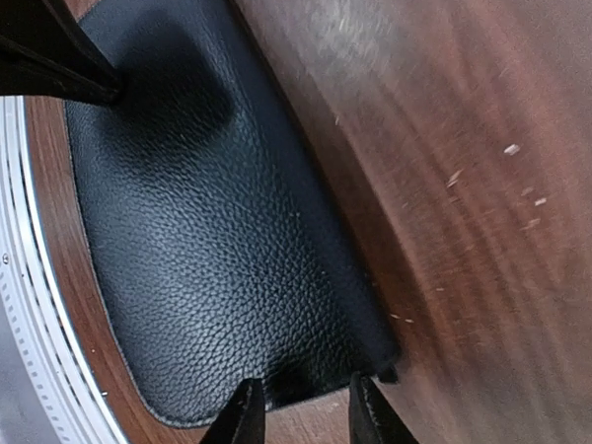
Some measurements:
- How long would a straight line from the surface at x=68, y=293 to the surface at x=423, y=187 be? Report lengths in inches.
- 9.0 inches
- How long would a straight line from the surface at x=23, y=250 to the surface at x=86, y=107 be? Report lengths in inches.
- 7.0 inches
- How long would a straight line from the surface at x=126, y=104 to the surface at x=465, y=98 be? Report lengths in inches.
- 5.3 inches
